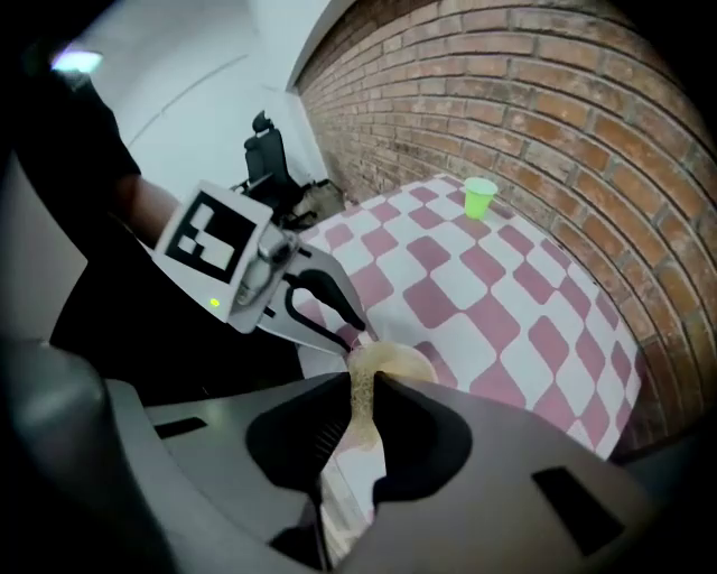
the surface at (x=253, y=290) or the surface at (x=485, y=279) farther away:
the surface at (x=485, y=279)
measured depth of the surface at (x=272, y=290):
5.9 inches
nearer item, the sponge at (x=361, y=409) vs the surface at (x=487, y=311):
the sponge at (x=361, y=409)
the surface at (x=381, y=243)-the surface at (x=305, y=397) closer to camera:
the surface at (x=305, y=397)
